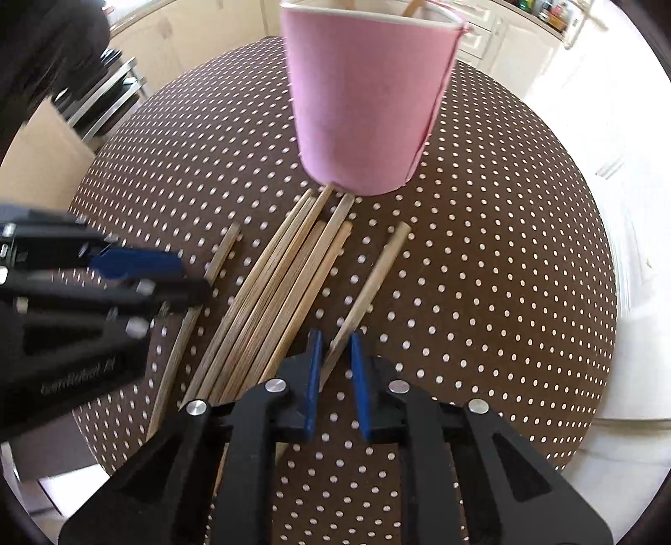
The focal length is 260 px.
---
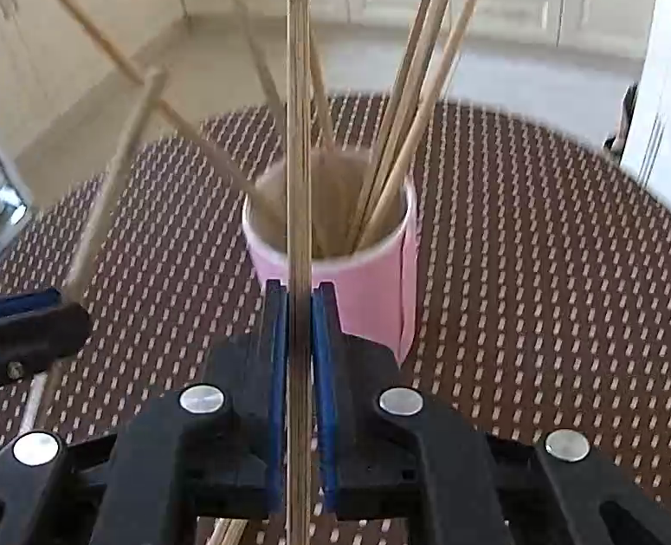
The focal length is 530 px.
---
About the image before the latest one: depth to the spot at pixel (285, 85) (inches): 5.7
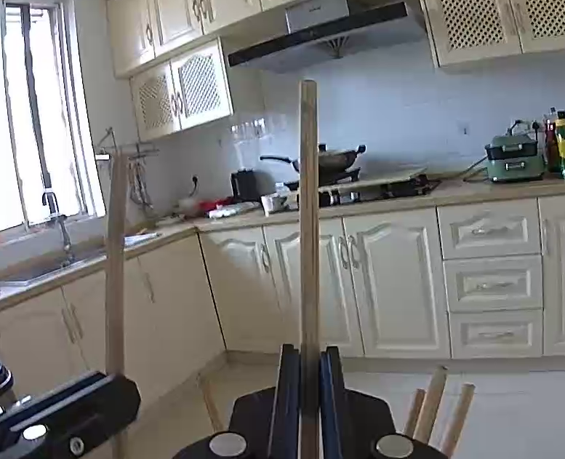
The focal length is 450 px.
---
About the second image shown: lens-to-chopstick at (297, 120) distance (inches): 5.0
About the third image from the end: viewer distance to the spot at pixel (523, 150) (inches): 5.1
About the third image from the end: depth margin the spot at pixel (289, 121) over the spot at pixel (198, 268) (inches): 1.0
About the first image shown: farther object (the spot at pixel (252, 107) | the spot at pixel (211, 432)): spot at pixel (252, 107)
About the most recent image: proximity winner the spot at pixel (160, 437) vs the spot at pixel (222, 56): spot at pixel (160, 437)
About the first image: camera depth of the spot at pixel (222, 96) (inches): 5.7
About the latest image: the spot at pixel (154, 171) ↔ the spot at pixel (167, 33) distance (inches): 33.3
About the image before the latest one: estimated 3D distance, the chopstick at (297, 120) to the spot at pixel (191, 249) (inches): 10.2
